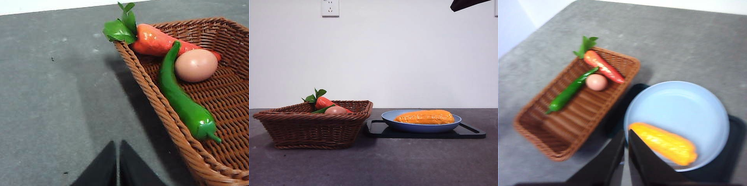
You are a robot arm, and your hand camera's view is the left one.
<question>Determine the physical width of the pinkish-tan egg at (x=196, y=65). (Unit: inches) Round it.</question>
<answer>2 in wide.</answer>
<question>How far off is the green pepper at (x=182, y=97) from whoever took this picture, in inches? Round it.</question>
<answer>I'd estimate 12 in.</answer>
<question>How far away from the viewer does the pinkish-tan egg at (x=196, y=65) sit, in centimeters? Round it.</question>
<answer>35 cm, roughly.</answer>
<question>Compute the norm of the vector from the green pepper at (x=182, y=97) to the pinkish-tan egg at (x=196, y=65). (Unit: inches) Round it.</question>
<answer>approx 3 in</answer>
